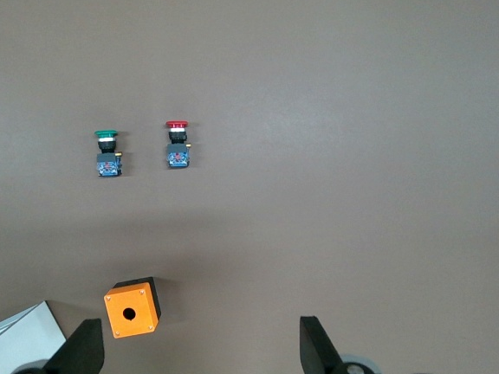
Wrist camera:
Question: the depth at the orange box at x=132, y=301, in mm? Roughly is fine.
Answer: 565 mm

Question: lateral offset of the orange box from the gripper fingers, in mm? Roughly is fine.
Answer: left by 141 mm

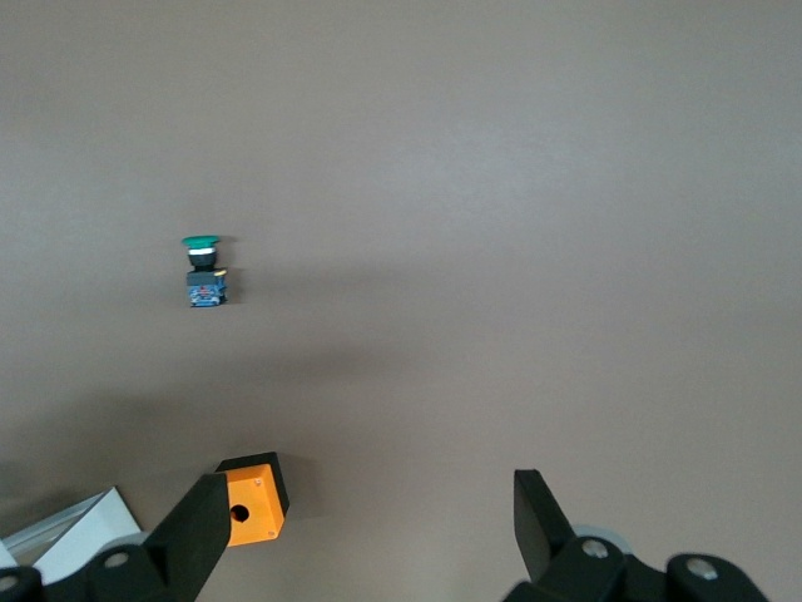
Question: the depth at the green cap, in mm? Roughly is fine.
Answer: 535 mm

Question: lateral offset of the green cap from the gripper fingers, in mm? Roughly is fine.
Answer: left by 203 mm

